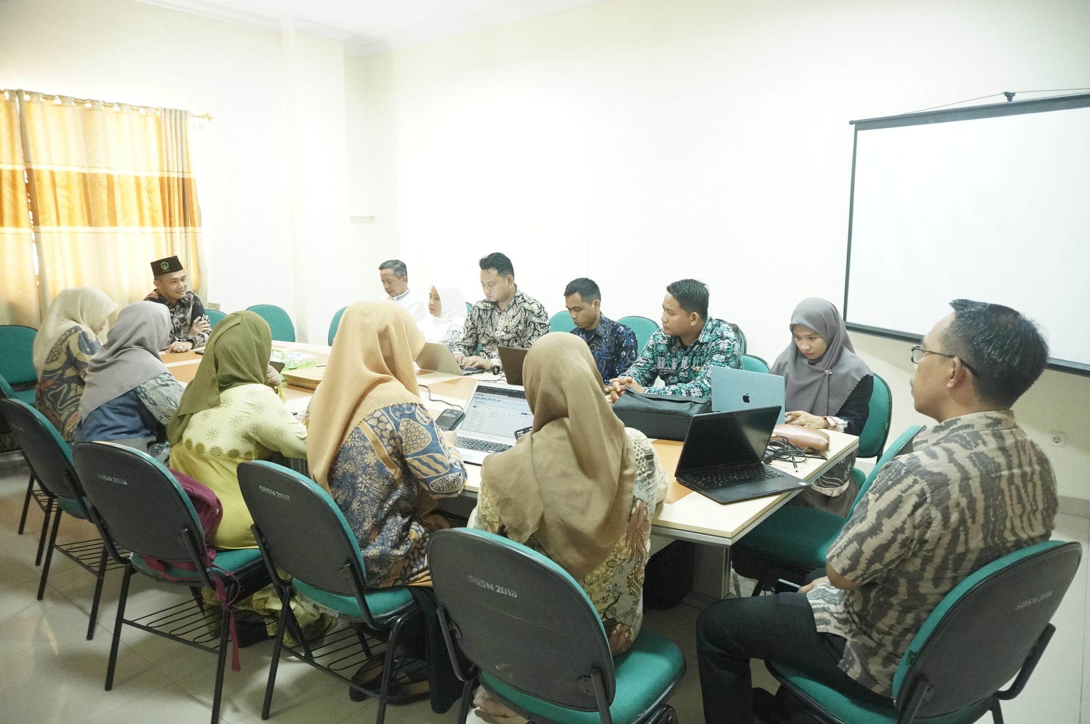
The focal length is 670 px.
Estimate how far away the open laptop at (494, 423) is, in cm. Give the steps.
Endpoints: (479, 381), (479, 465)
Real size ≈ 29.7 cm
Size in the image = 465 − 381 = 84 px
Depth = focal length × real size / size in the image = 670 × 29.7 / 84 = 236.9 cm
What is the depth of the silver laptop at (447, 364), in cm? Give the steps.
Endpoints: (415, 360), (484, 371)
Real size ≈ 36.4 cm
Size in the image = √((484 − 415)² + (371 − 360)²) = 70 px
Depth = focal length × real size / size in the image = 670 × 36.4 / 70 = 348.4 cm
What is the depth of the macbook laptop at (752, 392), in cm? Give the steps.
Endpoints: (711, 389), (785, 400)
Real size ≈ 24.8 cm
Size in the image = √((785 − 711)² + (400 − 389)²) = 75 px
Depth = focal length × real size / size in the image = 670 × 24.8 / 75 = 221.5 cm
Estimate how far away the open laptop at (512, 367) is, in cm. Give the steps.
Endpoints: (512, 347), (513, 385)
Real size ≈ 15.3 cm
Size in the image = √((513 − 512)² + (385 − 347)²) = 38 px
Depth = focal length × real size / size in the image = 670 × 15.3 / 38 = 269.8 cm
